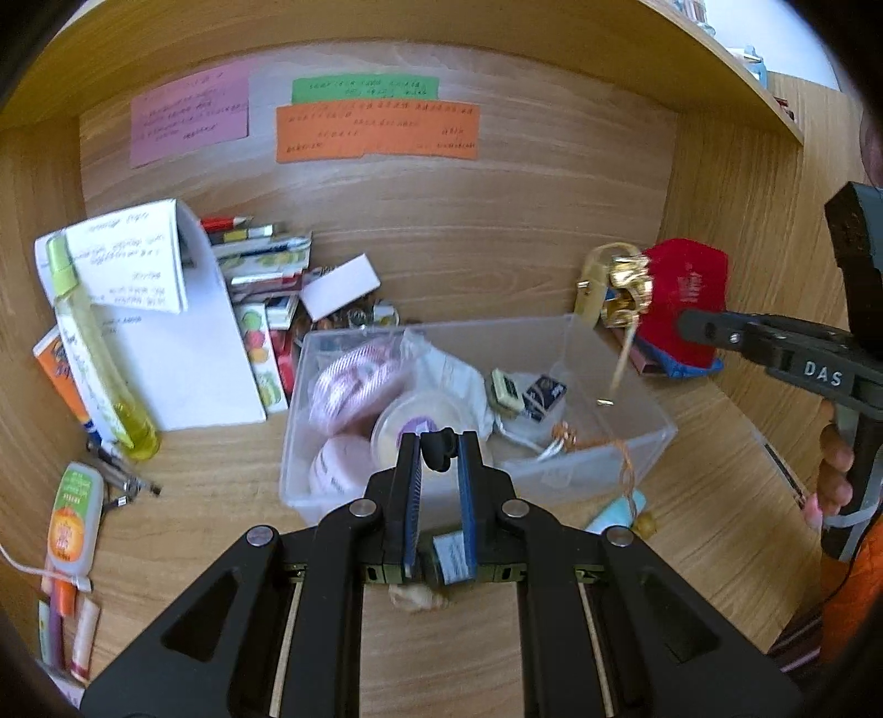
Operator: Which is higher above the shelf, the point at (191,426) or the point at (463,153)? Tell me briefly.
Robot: It's the point at (463,153).
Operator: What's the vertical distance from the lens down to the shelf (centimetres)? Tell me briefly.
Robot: It's 22.2 cm up.
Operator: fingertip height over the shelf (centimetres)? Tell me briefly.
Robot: I'd estimate 11.7 cm.
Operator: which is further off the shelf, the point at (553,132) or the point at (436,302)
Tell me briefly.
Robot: The point at (553,132) is higher.
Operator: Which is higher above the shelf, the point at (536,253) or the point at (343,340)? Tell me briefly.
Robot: It's the point at (536,253).
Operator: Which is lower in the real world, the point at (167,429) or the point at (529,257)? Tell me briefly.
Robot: The point at (167,429) is lower.
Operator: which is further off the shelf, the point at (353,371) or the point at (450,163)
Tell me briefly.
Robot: It's the point at (450,163).
